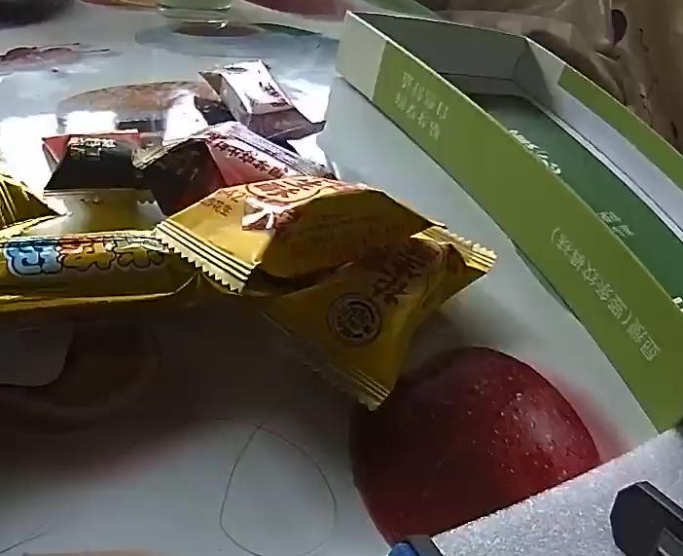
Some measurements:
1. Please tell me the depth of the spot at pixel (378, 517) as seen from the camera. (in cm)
13.2 cm
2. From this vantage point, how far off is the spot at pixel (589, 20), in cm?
69.1 cm
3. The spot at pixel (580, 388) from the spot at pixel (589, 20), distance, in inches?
26.8 in
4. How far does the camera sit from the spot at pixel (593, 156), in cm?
33.4 cm
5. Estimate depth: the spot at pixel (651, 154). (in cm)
31.1 cm
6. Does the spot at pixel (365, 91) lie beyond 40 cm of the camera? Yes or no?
no
